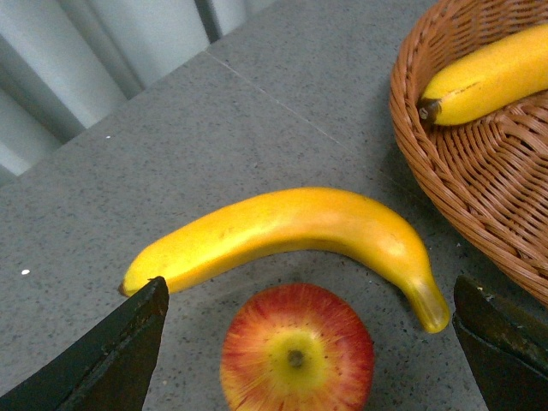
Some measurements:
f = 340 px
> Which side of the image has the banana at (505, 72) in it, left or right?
right
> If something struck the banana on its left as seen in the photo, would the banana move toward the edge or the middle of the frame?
the edge
